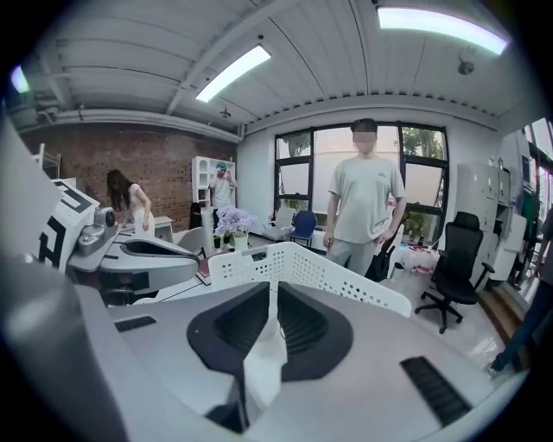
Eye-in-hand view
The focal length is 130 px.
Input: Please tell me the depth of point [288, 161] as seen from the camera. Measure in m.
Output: 2.83
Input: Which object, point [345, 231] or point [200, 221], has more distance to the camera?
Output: point [200, 221]
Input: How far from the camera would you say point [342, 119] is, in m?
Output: 1.90
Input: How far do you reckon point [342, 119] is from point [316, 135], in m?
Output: 0.62
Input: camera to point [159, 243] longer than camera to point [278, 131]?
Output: Nope.
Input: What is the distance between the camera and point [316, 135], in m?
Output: 2.39
